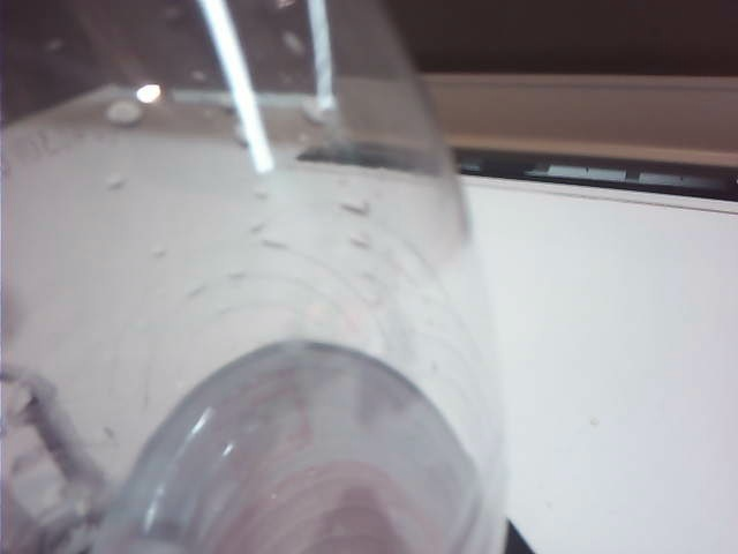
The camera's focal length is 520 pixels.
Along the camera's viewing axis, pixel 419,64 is 51.3 centimeters out.
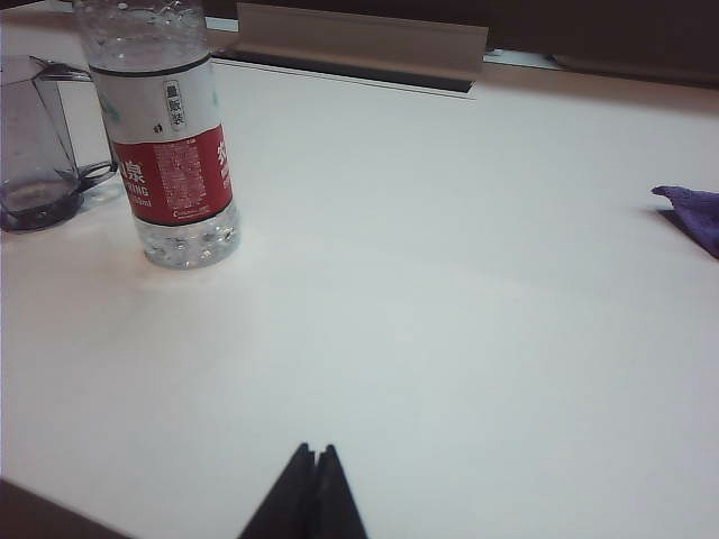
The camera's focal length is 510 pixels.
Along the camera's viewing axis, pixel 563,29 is 65.4 centimeters out.
